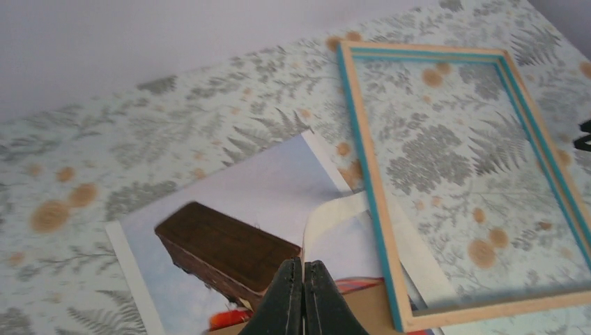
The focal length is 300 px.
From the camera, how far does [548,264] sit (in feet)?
1.394

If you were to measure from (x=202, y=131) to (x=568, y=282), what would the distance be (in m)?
0.557

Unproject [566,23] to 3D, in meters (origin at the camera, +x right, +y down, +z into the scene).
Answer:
(0.607, -0.322, 0.674)

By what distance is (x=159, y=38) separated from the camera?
395mm

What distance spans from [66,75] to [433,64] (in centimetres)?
57.6

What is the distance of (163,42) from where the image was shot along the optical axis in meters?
0.404

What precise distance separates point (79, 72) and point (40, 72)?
3.9 cm

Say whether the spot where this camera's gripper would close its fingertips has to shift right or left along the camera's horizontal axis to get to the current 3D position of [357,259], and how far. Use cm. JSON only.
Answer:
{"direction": "right", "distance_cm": 7.6}

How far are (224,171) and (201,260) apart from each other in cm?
12.0

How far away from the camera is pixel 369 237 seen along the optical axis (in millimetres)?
403

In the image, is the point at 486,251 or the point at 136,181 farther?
the point at 486,251

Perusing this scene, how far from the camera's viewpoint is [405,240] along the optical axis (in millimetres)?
409

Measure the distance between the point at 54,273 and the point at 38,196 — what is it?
0.323ft

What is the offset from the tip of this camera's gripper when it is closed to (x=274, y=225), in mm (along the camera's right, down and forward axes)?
(-30, 41, 297)

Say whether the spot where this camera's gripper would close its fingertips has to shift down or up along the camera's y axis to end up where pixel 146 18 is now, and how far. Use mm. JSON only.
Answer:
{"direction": "up", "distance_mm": 214}

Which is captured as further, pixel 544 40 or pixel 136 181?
pixel 544 40

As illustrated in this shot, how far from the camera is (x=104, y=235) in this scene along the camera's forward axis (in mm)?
358

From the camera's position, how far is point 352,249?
0.394 m

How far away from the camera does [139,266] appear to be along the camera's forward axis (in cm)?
35.0

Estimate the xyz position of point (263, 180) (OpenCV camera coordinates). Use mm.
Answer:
(-46, 19, 415)

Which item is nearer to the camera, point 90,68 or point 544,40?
point 90,68

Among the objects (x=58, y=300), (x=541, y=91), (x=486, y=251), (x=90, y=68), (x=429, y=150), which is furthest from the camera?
(x=541, y=91)

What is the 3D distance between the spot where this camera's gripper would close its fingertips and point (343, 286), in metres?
0.304

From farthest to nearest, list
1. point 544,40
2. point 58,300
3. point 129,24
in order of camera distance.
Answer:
point 544,40 → point 129,24 → point 58,300

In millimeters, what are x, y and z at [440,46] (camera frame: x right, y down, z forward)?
(270, -226, 565)

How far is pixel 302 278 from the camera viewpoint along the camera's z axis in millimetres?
81

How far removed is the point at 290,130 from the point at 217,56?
0.170 meters
